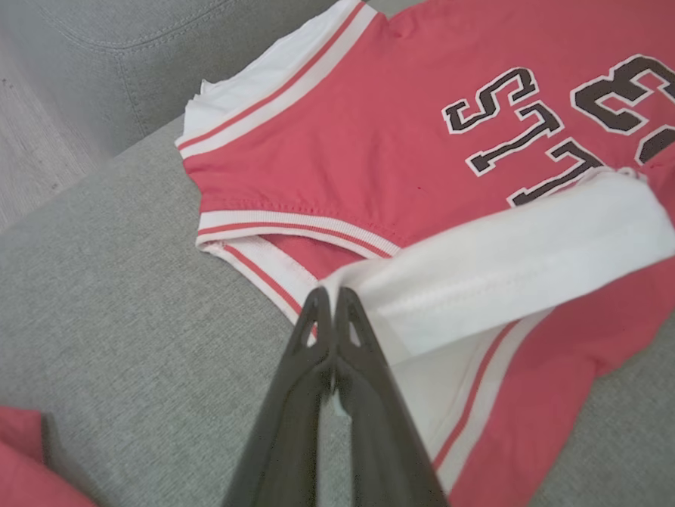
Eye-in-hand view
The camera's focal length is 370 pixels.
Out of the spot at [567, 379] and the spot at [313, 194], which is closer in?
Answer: spot at [567, 379]
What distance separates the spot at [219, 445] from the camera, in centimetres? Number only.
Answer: 15.2
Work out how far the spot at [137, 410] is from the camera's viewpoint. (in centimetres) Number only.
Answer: 15.9
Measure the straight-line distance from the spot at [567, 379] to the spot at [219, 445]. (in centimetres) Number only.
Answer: 14.8
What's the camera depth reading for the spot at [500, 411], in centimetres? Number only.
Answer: 14.4
